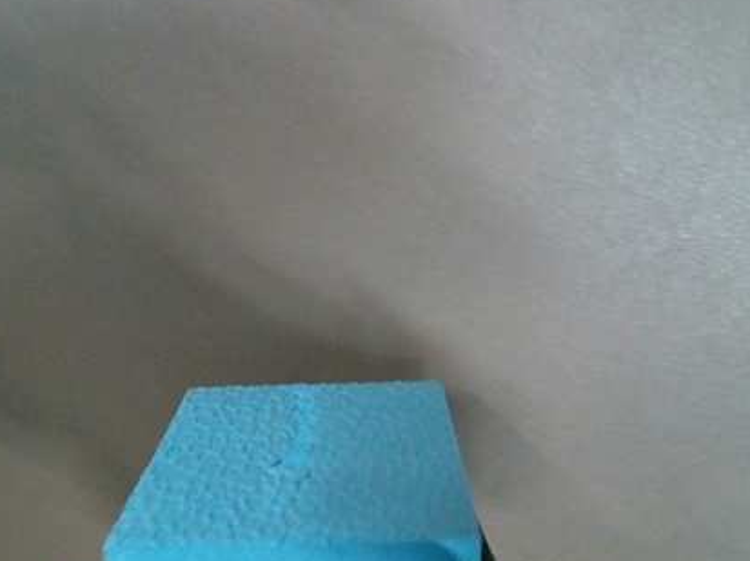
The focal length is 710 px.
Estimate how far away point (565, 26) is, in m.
0.150
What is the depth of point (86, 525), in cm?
18.9
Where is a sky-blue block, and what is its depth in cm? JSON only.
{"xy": [291, 552], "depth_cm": 10.4}
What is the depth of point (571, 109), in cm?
15.4
